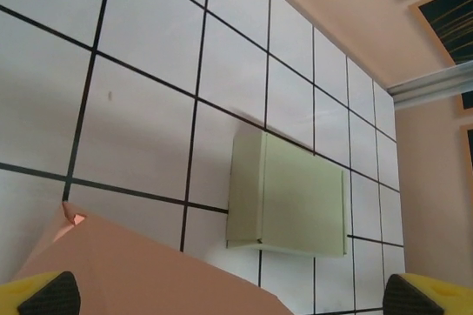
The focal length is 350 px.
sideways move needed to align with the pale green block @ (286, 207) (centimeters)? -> 5.4 cm right
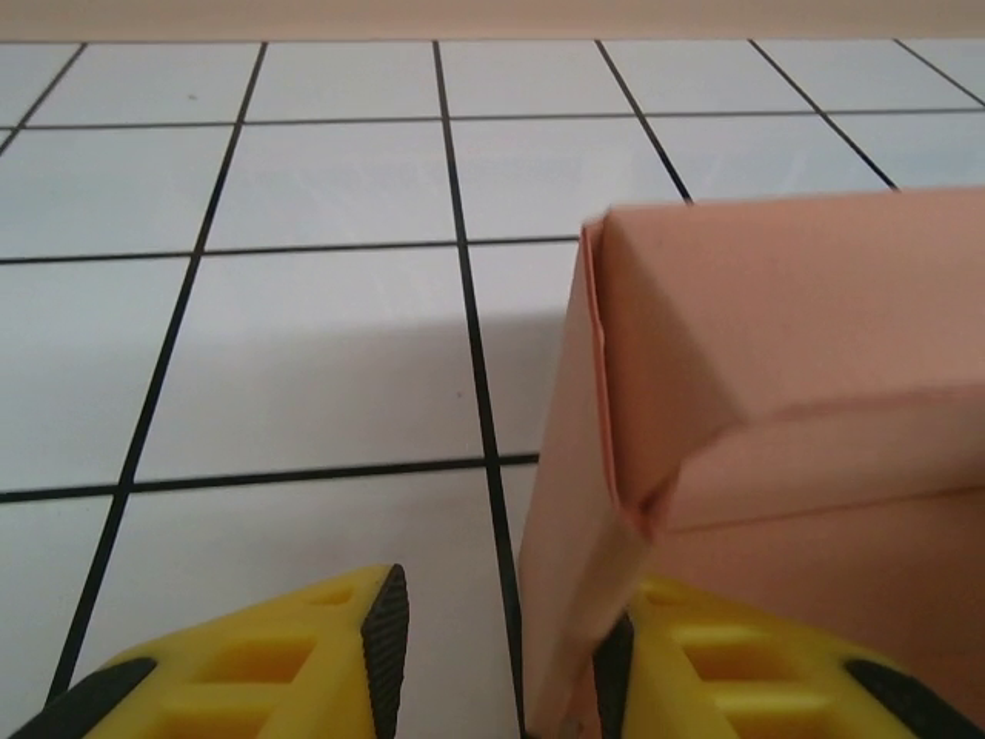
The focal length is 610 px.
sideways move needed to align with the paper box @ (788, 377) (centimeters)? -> 2.6 cm right
